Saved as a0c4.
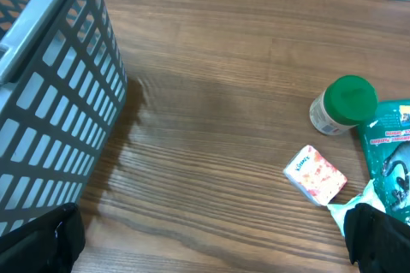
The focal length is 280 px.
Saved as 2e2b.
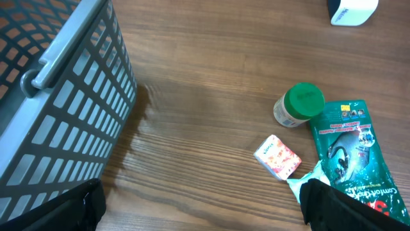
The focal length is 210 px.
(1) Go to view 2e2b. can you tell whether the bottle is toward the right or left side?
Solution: right
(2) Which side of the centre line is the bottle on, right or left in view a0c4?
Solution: right
